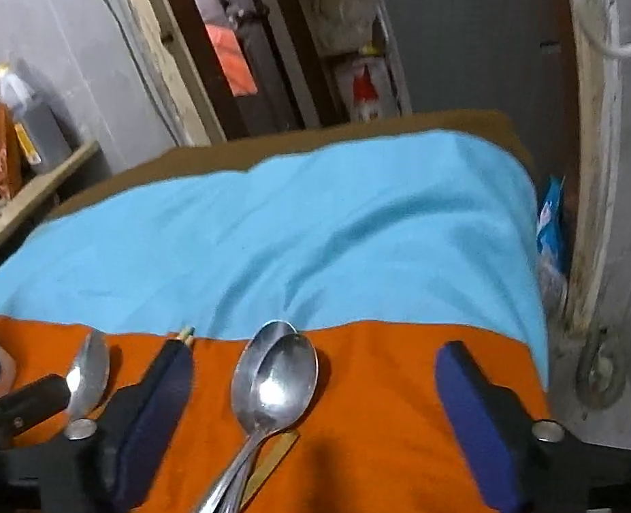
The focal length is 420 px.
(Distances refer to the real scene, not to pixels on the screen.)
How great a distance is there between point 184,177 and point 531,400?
31.0 cm

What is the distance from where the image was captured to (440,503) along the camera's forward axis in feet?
0.416

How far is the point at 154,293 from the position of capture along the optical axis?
10.46 inches

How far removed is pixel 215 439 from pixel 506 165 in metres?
0.233

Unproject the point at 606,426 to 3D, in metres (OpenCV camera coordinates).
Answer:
(0.623, 0.372, 0.682)

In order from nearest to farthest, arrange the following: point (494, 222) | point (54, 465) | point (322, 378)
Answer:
point (54, 465) → point (322, 378) → point (494, 222)

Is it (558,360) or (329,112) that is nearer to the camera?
(558,360)

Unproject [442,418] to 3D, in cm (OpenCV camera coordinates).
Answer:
(5.0, 6.5, 15.3)

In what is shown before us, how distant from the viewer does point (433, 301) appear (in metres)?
0.198

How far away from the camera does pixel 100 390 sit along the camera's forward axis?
0.681ft

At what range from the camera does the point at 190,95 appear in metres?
0.681

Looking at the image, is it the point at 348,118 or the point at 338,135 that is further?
the point at 348,118

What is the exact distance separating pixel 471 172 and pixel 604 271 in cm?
71.0

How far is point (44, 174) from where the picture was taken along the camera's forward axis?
2.324 ft

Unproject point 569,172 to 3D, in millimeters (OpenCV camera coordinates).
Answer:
(520, -165, 729)

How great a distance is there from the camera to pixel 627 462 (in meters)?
0.063

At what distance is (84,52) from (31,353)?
2.049 feet

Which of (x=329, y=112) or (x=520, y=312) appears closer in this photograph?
(x=520, y=312)

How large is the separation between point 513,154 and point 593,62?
1.468 feet

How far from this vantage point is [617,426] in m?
0.668

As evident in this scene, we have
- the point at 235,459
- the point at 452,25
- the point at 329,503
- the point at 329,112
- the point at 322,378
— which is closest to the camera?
the point at 329,503

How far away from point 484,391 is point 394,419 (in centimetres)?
7.7

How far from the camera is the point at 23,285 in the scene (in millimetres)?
321
